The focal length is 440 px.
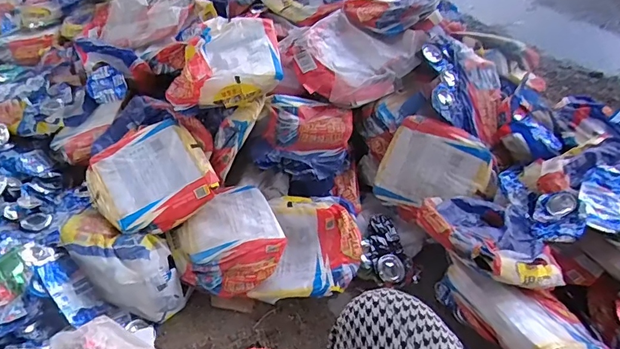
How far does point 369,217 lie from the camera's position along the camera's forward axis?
107.1 cm

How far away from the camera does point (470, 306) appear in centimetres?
83.2

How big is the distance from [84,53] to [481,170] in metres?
1.091

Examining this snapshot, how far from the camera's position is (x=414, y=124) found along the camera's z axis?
3.516 feet

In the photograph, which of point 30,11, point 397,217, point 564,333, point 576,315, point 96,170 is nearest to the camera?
point 564,333

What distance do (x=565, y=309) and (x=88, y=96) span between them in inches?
50.23

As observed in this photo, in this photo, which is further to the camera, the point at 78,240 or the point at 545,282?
the point at 78,240

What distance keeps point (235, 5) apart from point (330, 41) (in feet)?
1.121

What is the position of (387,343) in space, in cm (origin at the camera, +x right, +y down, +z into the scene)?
(7.9, 17.4, 46.6)

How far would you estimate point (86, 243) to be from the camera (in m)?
0.901

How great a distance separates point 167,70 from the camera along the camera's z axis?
1196 millimetres

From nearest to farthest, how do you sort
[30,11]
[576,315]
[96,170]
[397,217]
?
[576,315] → [96,170] → [397,217] → [30,11]

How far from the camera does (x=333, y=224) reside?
1.004 metres

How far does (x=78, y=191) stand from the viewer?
112.3cm

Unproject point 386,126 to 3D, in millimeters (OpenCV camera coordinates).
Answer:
(188, -119, 1108)

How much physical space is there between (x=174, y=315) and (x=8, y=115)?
0.766 meters

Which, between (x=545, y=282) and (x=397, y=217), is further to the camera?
(x=397, y=217)

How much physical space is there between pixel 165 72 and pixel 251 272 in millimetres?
621

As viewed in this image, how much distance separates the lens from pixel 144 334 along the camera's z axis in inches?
36.00

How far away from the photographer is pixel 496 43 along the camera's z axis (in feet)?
4.095

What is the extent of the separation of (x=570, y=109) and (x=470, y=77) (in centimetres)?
29.2

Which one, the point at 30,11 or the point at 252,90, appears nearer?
the point at 252,90

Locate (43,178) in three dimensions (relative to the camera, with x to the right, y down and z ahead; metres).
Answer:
(-0.707, 0.011, 1.138)
